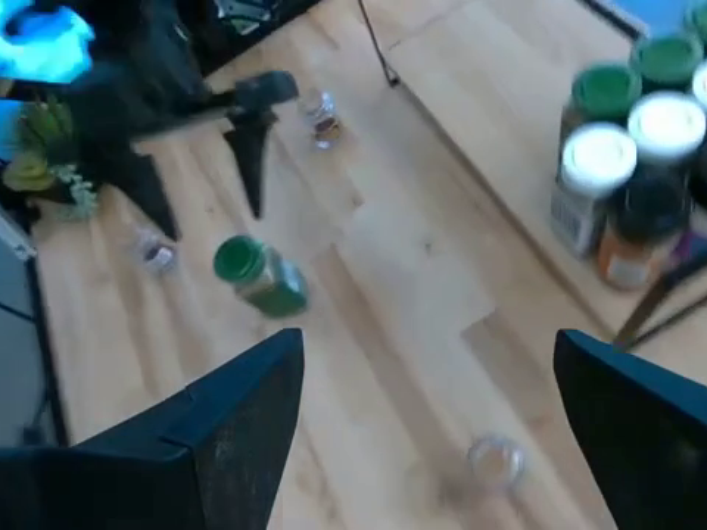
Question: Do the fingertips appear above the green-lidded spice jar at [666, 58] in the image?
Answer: No.

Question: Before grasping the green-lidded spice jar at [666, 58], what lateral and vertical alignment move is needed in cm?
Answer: To line the gripper up with the green-lidded spice jar at [666, 58], it should move 17.9 cm to the right and 7.6 cm up.

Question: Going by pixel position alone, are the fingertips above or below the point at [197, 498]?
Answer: The fingertips appear above the point at [197, 498] in the photo.

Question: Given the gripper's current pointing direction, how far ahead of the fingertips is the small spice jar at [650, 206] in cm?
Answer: For the fingertips to be even with the small spice jar at [650, 206], the arm must advance 18.6 cm.

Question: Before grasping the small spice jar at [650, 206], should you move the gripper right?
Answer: yes

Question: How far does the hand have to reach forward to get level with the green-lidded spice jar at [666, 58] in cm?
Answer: Along the tool axis, the green-lidded spice jar at [666, 58] sits beyond the tool tip by 25.5 cm.

